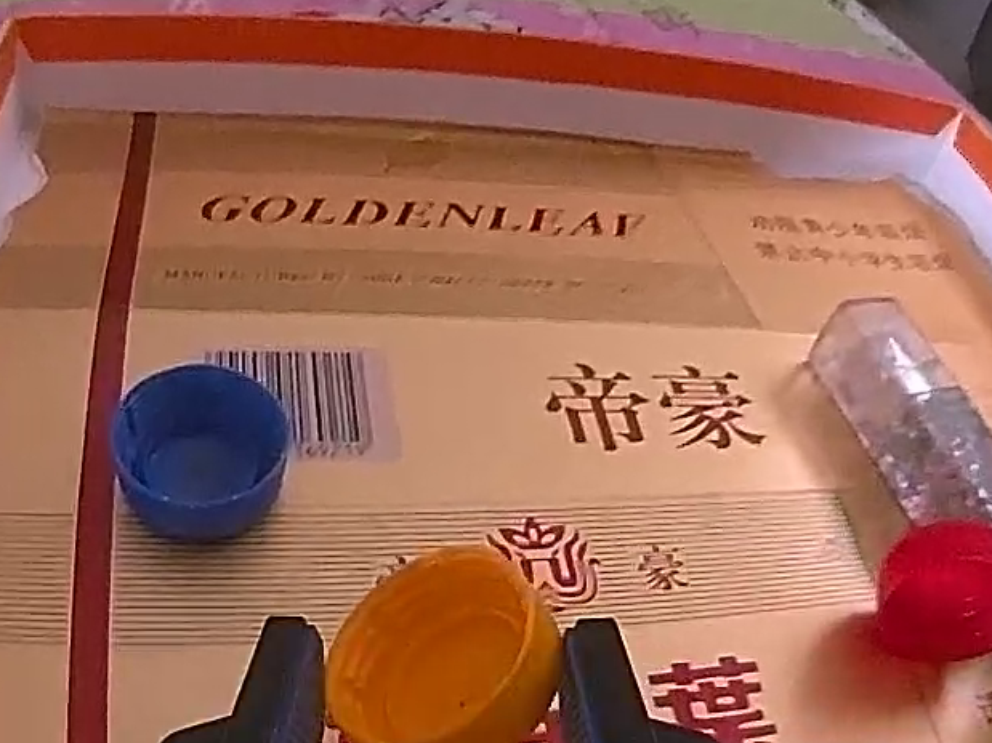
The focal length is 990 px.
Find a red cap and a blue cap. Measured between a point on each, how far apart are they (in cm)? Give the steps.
Red cap: at (952, 588), depth ≈ 16.2 cm
Blue cap: at (199, 452), depth ≈ 17.2 cm
Difference in the image plane ≈ 13.8 cm
Depth difference = 17.2 − 16.2 = 1.0 cm
Total distance = √(difference in the image plane² + depth difference²) = √(13.8² + 1.0²) = 13.8 cm
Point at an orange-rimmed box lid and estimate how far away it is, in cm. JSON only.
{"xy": [468, 44], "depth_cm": 26.0}
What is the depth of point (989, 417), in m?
0.23
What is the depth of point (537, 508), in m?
0.18
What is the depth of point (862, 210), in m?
0.29
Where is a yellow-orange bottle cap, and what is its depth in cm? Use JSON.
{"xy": [444, 681], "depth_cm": 11.8}
